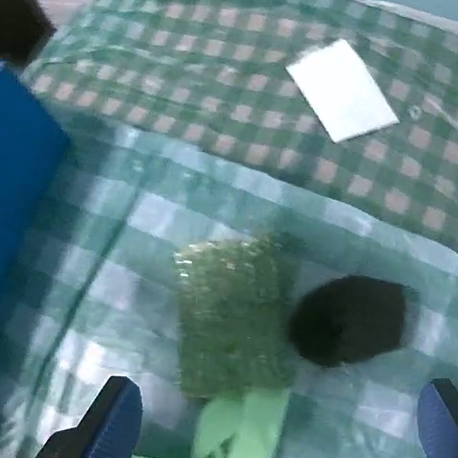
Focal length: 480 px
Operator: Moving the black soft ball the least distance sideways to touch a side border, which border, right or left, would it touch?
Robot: right
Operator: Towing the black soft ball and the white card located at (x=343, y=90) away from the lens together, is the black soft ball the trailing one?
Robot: yes
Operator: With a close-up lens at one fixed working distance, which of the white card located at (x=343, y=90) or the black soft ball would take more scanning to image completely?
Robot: the white card
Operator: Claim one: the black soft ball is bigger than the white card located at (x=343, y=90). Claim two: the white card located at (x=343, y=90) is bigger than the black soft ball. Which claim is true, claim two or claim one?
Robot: claim two
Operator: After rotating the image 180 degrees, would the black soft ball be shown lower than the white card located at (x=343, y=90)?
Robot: no
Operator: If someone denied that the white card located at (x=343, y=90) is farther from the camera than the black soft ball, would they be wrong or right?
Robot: wrong
